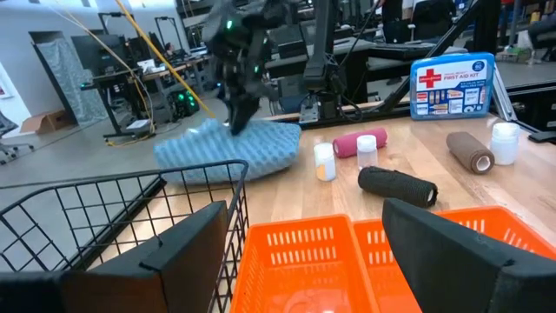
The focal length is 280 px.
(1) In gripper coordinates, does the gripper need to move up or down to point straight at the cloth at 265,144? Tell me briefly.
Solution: It's down in the gripper's frame.
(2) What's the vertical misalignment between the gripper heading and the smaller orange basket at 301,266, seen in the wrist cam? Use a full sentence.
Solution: From the hand camera's perspective, the smaller orange basket at 301,266 is offset from the gripper centerline by 17.1 cm down.
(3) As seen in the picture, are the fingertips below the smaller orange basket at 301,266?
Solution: No.
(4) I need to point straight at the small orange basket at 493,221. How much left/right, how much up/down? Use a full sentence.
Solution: Lining up the fingers on the small orange basket at 493,221 means moving them 19.8 cm right and 9.5 cm down.
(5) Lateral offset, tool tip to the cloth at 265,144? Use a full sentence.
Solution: The TCP must translate sideways to align with the cloth at 265,144, by 4.1 cm left.
